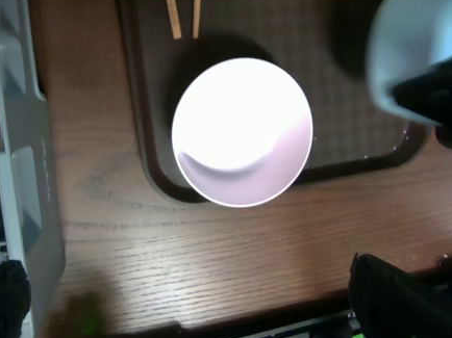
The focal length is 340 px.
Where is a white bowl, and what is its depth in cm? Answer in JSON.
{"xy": [242, 125], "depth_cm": 31.2}
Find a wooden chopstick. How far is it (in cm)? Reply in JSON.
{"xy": [177, 29], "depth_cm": 29.4}
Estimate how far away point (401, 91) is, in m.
0.23
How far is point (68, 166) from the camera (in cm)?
29.4
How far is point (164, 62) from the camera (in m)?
0.30
